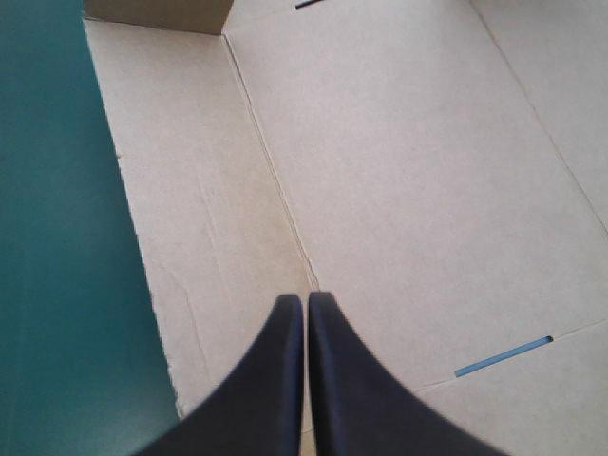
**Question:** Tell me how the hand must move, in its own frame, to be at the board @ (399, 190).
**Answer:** 6.6 centimeters right, then 2.9 centimeters down, then 19.1 centimeters forward

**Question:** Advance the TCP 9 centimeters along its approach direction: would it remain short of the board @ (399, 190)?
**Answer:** Yes

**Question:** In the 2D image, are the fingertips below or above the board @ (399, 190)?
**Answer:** Below

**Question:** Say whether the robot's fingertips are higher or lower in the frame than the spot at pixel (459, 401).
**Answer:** Higher

